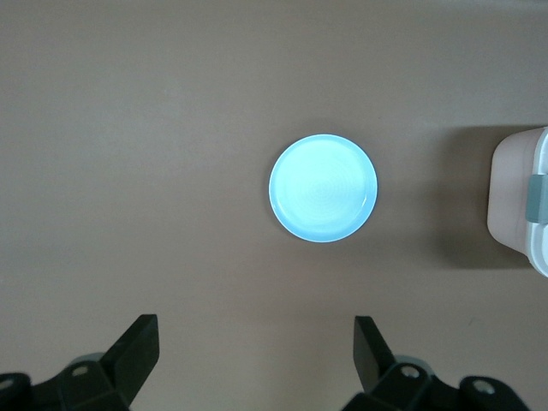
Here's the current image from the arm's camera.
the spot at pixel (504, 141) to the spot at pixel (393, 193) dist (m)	0.20
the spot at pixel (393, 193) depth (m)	0.59
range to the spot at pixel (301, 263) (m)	0.61
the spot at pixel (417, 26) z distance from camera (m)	0.55
